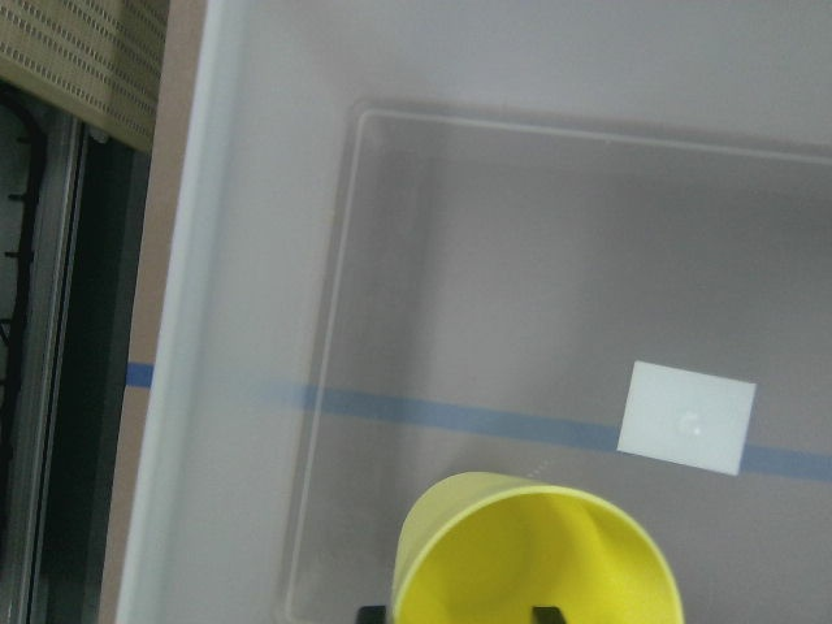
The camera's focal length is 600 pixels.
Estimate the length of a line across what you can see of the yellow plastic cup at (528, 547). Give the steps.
Actual span ≈ 8.4 cm
Opposite edges: (398, 547), (658, 547)
Apparent span = 658 - 398 = 260 px
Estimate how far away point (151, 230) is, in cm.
24.9
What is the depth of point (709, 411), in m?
0.228
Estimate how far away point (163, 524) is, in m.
0.149
